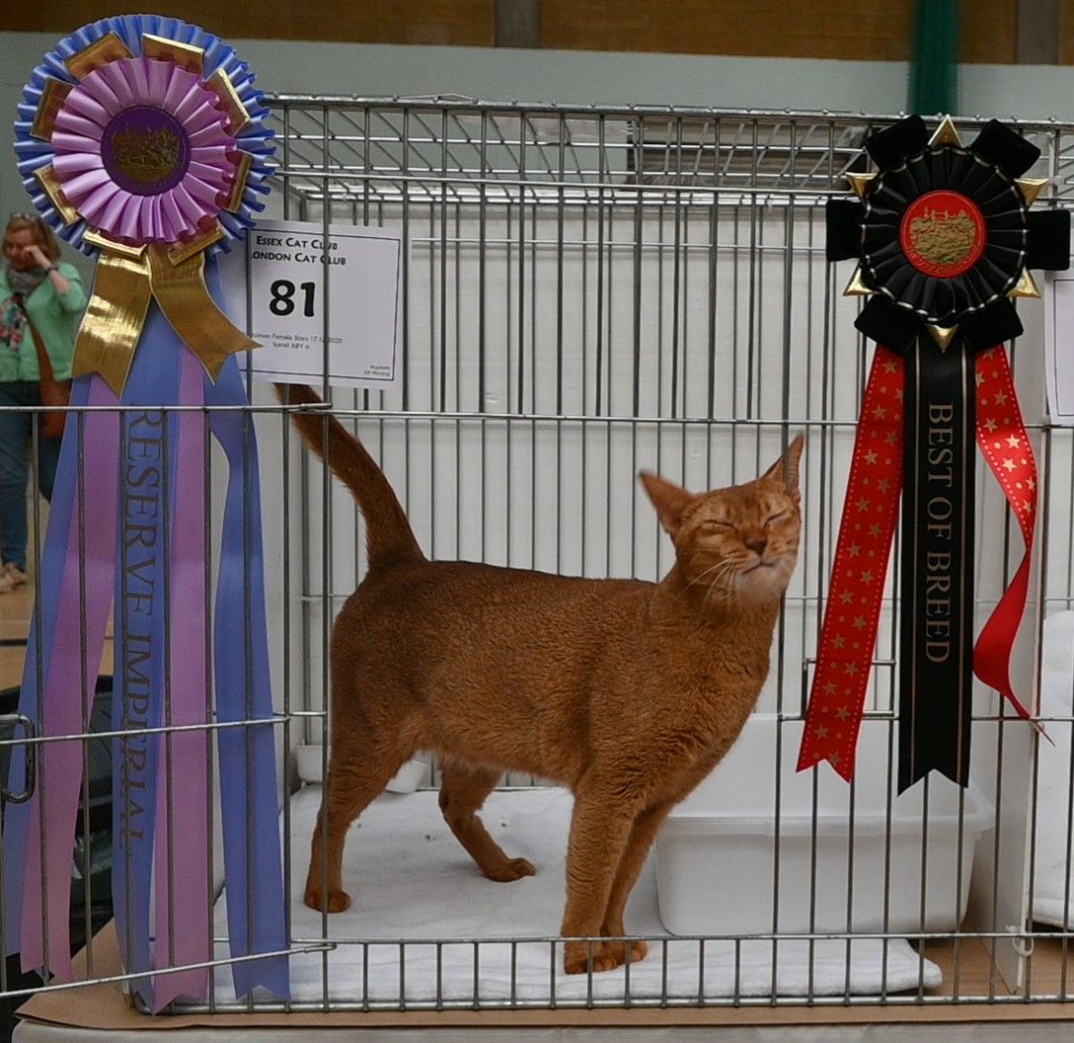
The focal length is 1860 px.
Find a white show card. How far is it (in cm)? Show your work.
Pixel: (315, 290)
Edges: (229, 254), (401, 353)
Size in the image = √((401 - 229)² + (353 - 254)²) = 198 px
Actual size ≈ 14.1 cm
Distance from the camera = focal length · actual size / size in the image = 1860 · 14.1 / 198 = 132.5 cm
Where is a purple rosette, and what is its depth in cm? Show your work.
Pixel: (166, 103)
Edges: (20, 108), (272, 148)
Size in the image = √((272 - 20)² + (148 - 108)²) = 255 px
Actual size ≈ 17.5 cm
Distance from the camera = focal length · actual size / size in the image = 1860 · 17.5 / 255 = 127.6 cm
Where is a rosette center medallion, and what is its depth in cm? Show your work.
Pixel: (943, 234)
Edges: (938, 192), (948, 279)
Size in the image = √((948 - 938)² + (279 - 192)²) = 88 px
Actual size ≈ 6.2 cm
Distance from the camera = focal length · actual size / size in the image = 1860 · 6.2 / 88 = 131.0 cm
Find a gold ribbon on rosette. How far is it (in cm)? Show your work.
Pixel: (133, 306)
Edges: (82, 323), (208, 293)
Size in the image = √((208 - 82)² + (323 - 293)²) = 130 px
Actual size ≈ 9.0 cm
Distance from the camera = focal length · actual size / size in the image = 1860 · 9.0 / 130 = 128.8 cm
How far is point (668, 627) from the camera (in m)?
1.385
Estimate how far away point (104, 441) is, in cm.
131.2
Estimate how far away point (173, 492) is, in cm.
132.0
